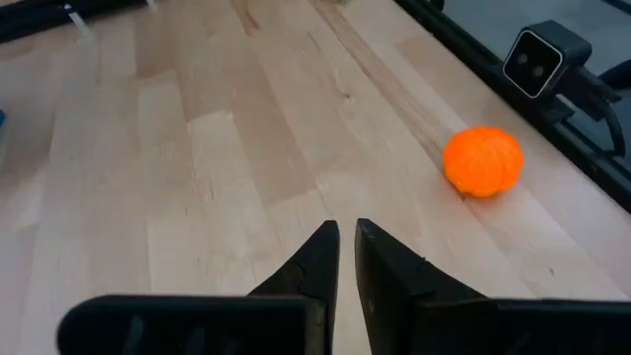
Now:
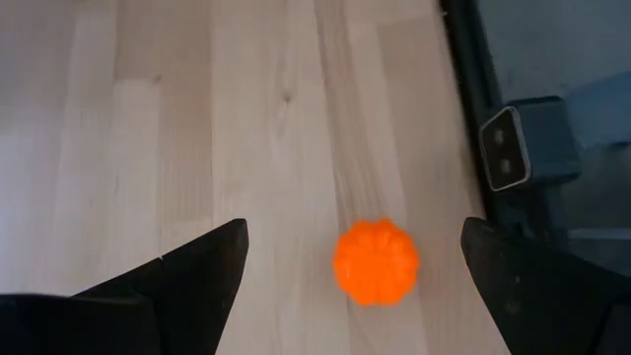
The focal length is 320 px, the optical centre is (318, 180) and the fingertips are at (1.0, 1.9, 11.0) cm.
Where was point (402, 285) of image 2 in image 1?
[518, 160]
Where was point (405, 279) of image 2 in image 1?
[518, 154]
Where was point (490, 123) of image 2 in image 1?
[511, 55]
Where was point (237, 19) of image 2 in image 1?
[281, 60]
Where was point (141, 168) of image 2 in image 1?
[233, 171]
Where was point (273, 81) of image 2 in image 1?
[330, 89]
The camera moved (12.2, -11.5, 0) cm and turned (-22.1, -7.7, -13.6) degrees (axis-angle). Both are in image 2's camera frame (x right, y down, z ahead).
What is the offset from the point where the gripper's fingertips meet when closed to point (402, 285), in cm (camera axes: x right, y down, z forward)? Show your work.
In image 1: (518, 160)
Lens distortion: small
Corrected for the turn = (518, 160) rotated by (22.1, 7.7, 13.6) degrees = (618, 84)
Shift in x = 618 - 402 = 216 px
Pixels from centre = 618 - 318 = 300 px
Depth = (focal length · move right - pixels from centre · move ahead) / shift = (320 · 12.2 - 300 · 0) / 216 = (3904 - 0) / 216 = 3904 / 216 = 18.1 cm
Right of the camera = (x - centre x) · depth / focal length = (402 - 318) · 18.1 / 320 = 4.8 cm
Down from the camera = (y - centre y) · depth / focal length = (285 - 180) · 18.1 / 320 = 5.9 cm
From the fingertips = (right, down, depth) - fingertips = (4.8, 5.9, 18.1) - (1.0, 1.9, 11.0) = (3.8, 4.0, 7.1) cm
Would closing now pinch that exact spot? no
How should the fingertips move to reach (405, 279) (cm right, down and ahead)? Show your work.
In image 1: (518, 154)
Lens distortion: small
Corrected for the turn = (518, 154) rotated by (22.1, 7.7, 13.6) degrees = (622, 76)
Shift in x = 622 - 405 = 217 px
Pixels from centre = 622 - 318 = 304 px
Depth = (focal length · move right - pixels from centre · move ahead) / shift = (320 · 12.2 - 304 · 0) / 217 = (3904 - 0) / 217 = 3904 / 217 = 18.0 cm
Right of the camera = (x - centre x) · depth / focal length = (405 - 318) · 18.0 / 320 = 4.9 cm
Down from the camera = (y - centre y) · depth / focal length = (279 - 180) · 18.0 / 320 = 5.6 cm
From the fingertips = (right, down, depth) - fingertips = (4.9, 5.6, 18.0) - (1.0, 1.9, 11.0) = (3.9, 3.7, 7.0) cm
Would closing now pinch that exact spot? no
